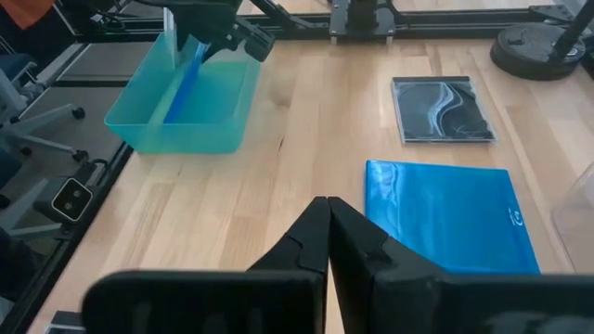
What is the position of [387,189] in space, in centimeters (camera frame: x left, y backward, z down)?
(-11.3, -37.0, 3.1)

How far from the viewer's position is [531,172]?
1.256 feet

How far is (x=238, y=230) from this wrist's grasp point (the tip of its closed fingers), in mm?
276

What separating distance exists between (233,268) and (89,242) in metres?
0.19

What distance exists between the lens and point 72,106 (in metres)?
1.74

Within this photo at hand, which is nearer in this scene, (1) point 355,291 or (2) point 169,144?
(1) point 355,291

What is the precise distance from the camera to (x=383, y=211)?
13.93 inches

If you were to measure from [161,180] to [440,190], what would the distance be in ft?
1.23

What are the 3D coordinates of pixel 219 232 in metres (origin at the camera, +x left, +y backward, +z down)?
(0.094, -0.366, 0.083)

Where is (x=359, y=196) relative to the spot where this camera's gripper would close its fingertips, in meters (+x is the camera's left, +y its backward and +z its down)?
(-0.071, -0.272, 0.021)

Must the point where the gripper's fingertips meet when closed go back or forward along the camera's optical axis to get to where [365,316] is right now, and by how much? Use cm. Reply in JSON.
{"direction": "back", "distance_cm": 4.5}

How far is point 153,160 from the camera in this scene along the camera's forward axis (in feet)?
1.47

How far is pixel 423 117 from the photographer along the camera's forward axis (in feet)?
1.48

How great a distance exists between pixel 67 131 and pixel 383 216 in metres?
1.94

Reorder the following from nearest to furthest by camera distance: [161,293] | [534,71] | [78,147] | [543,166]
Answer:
[161,293], [543,166], [534,71], [78,147]

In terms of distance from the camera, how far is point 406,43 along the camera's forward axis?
22.96 inches

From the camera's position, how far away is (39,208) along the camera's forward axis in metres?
0.34

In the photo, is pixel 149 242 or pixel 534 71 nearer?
pixel 149 242

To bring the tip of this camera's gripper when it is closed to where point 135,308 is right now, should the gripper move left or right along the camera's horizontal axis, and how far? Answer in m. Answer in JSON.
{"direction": "left", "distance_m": 0.029}

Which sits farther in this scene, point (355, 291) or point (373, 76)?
point (373, 76)

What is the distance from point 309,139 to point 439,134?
188 millimetres

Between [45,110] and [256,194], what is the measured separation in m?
2.06

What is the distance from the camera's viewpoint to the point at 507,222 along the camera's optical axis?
33.3cm

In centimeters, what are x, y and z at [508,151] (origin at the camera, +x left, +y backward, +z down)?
(-29.0, -40.5, -1.8)

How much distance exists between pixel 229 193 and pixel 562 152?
450mm

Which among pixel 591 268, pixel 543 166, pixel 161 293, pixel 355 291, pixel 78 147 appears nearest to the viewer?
pixel 161 293

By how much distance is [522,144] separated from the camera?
411 millimetres
